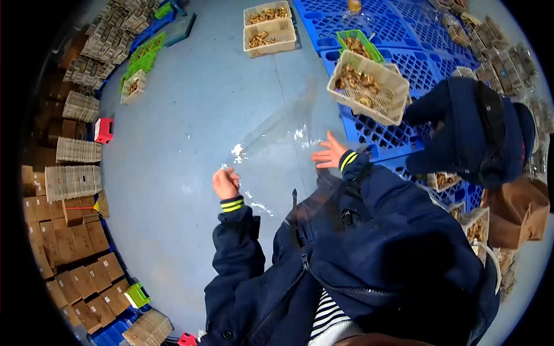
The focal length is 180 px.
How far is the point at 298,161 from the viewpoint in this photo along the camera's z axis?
1.33 meters

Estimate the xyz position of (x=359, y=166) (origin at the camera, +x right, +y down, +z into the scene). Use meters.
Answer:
(0.191, -0.019, 0.463)

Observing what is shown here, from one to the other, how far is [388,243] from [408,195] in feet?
0.68

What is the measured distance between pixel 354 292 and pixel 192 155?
1628 millimetres

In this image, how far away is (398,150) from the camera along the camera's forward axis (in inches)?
45.47

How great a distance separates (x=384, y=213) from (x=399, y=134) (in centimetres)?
109.4

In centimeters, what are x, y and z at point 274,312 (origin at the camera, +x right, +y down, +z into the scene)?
(-1.9, 16.5, 16.2)

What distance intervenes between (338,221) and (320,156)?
23.5 centimetres

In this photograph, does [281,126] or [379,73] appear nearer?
[379,73]

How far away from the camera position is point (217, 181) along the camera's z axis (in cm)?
44.7

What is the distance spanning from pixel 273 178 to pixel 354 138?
682 millimetres

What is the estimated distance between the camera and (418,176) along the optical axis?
1.18 meters

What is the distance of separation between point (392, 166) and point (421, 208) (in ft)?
3.30

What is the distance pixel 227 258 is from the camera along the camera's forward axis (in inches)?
13.93

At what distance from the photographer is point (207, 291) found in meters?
0.31

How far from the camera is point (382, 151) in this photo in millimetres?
1197

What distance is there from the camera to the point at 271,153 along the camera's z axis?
4.586 feet

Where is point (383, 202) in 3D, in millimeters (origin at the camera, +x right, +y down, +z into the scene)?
(232, 73, 397)

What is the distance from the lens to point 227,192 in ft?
1.42
